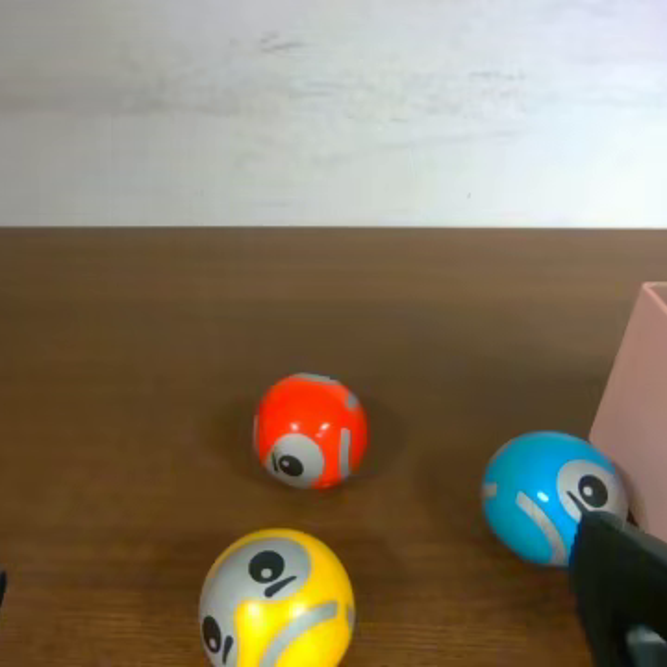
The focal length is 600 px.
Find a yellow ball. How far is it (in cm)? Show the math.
Position in the image: (278, 595)
Edges: (201, 597), (352, 597)
Span in pixels = 352 − 201 = 151 px
Physical span ≈ 5.4 cm
Distance from the camera = focal length × physical span ÷ span in pixels = 600 × 5.4 ÷ 151 = 21.5 cm
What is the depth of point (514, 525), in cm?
25.7
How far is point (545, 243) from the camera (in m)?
0.578
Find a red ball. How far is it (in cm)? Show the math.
Position in the image: (312, 419)
Edges: (254, 431), (365, 431)
Span in pixels = 365 − 254 = 111 px
Physical span ≈ 5.5 cm
Distance from the camera = focal length × physical span ÷ span in pixels = 600 × 5.5 ÷ 111 = 29.7 cm
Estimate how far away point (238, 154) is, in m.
0.584
